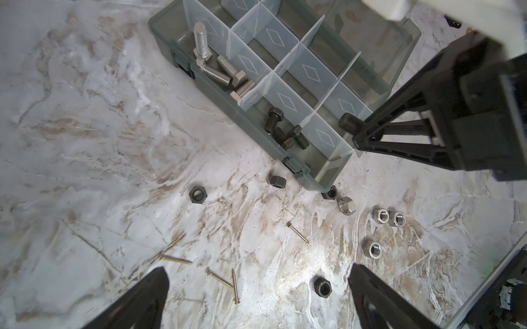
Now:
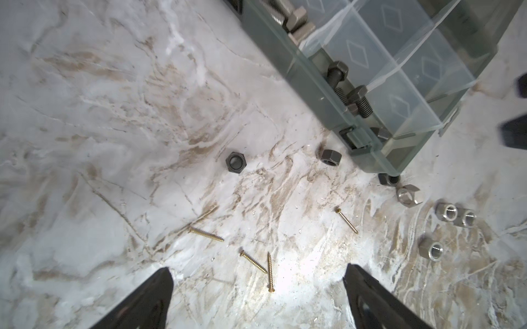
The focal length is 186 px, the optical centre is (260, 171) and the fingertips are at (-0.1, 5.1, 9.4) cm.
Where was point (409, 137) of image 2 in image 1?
[337, 160]
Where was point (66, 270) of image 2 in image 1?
[47, 309]
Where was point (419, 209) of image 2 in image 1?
[358, 216]
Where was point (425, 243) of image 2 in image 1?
[367, 244]
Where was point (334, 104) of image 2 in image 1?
[270, 142]
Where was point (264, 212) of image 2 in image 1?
[226, 234]
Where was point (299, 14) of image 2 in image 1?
[240, 76]
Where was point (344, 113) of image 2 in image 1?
[278, 148]
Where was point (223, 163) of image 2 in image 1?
[188, 196]
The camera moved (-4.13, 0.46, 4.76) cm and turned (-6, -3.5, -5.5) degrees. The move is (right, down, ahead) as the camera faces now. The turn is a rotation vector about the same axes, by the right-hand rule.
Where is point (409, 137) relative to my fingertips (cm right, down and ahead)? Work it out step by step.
In image 1: (337, 160)
Lens distortion: small
With the camera's turn undone = (337, 160) rotated by (6, 3.5, 5.5) degrees = (353, 148)
Disparity in x = 353 − 409 = -56 px
Pixels from centre = 353 − 260 = 93 px
Depth = (focal length × move right − pixels from centre × move ahead) / disparity = (186 × (-4.13) − 93 × 4.76) / (-56) = (-768.18 − 442.68) / (-56) = -1210.86 / (-56) = 21.6 cm
Right of the camera = (x − centre x) × depth / focal length = (409 − 260) × 21.6 / 186 = 17.3 cm
Down from the camera = (y − centre y) × depth / focal length = (137 − 171) × 21.6 / 186 = -3.9 cm
Offset = (right, down, depth) − fingertips = (17.3, -3.9, 21.6) − (-0.1, 5.1, 9.4) = (17.4, -9.0, 12.2) cm
Between the fingers? no
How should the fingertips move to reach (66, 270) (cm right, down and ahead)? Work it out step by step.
In image 1: (47, 309)
Lens distortion: small, but non-square pixels can throw off triangulation
Depth by eye ≈ 18.2 cm
Right of the camera ≈ -19.2 cm
Down from the camera ≈ 9.0 cm
Offset = (right, down, depth) − fingertips = (-19.2, 9.0, 18.2) − (-0.1, 5.1, 9.4) = (-19.1, 3.9, 8.8) cm
Between the fingers? no
